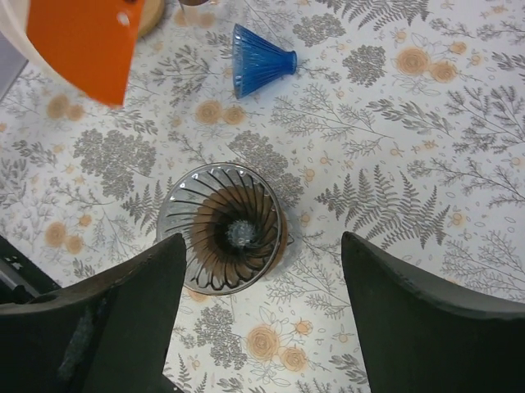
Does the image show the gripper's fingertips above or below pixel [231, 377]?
above
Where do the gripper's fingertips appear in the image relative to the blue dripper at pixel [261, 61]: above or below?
below
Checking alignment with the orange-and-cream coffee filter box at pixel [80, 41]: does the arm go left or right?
left
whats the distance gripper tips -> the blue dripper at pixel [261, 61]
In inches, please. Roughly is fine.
13 inches
